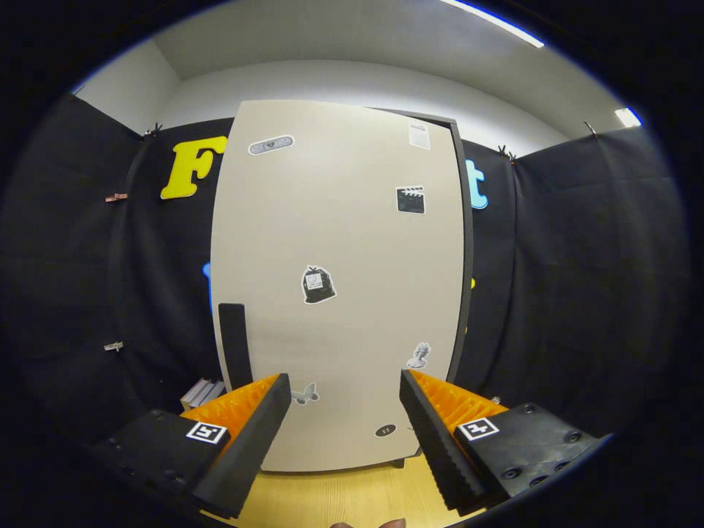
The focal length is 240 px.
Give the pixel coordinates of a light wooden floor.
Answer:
(339, 495)

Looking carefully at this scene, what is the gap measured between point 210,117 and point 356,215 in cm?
104.6

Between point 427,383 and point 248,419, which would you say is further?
point 427,383

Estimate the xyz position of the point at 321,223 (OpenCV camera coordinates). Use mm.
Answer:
(-38, -59, 298)

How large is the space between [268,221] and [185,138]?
3.037ft

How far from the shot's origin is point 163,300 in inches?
26.21

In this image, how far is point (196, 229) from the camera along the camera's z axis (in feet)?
2.372

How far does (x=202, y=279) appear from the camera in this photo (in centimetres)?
72.1

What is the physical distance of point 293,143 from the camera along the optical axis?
284mm

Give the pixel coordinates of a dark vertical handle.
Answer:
(234, 345)

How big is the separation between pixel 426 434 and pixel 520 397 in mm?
1154

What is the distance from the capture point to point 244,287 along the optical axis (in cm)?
27.1

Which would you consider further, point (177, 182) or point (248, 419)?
point (177, 182)

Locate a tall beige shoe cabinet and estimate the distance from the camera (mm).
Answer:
(339, 242), 305 mm

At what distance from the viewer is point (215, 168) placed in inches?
29.10

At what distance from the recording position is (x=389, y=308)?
0.325 metres

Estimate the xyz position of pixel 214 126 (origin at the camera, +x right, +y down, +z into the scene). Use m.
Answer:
(-0.569, -0.678, 0.730)

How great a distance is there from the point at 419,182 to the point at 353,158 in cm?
10.7

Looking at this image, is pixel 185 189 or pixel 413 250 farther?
pixel 185 189

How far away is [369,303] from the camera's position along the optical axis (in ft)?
1.041
